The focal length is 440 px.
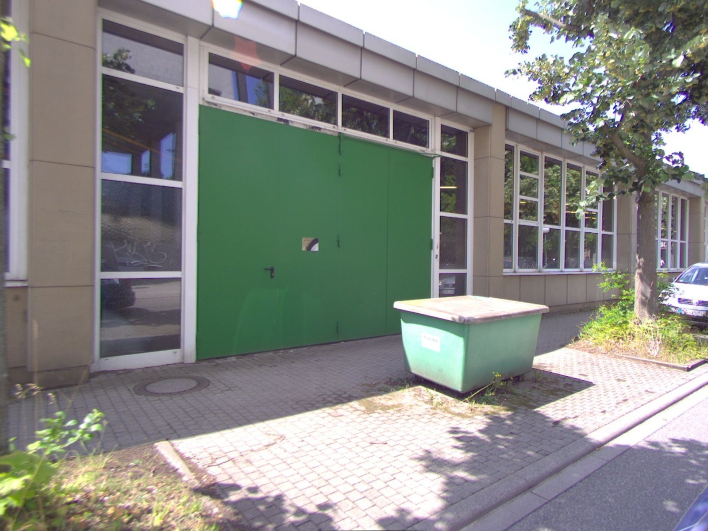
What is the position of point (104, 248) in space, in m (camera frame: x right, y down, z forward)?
(-3.00, -0.20, 5.46)

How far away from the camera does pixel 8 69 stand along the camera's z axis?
219cm

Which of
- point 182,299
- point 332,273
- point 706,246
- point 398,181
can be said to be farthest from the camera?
point 706,246

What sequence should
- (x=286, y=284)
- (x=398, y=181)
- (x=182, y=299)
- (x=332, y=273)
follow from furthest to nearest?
(x=398, y=181)
(x=332, y=273)
(x=286, y=284)
(x=182, y=299)

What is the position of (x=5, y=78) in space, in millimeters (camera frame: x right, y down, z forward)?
(-1625, -839, 2126)

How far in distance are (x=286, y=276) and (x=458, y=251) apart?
424cm

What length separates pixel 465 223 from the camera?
9801 mm

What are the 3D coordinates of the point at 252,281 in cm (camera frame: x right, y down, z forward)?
(-149, 23, 654)

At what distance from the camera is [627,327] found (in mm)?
7273

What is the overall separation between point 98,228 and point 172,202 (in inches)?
36.3

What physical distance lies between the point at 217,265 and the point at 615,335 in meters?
6.56

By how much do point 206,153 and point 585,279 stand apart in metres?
11.0

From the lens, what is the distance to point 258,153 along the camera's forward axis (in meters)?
6.60

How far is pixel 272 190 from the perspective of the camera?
667 cm

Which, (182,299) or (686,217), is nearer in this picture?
(182,299)

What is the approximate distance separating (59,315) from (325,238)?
3.75 metres

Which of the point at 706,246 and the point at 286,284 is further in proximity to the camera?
the point at 706,246

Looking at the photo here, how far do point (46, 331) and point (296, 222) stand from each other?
136 inches

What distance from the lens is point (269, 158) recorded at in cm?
667

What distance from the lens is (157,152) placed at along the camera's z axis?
7482mm

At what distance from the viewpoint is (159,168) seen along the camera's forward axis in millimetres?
7647

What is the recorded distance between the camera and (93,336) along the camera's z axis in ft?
17.5

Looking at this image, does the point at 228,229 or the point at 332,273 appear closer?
the point at 228,229
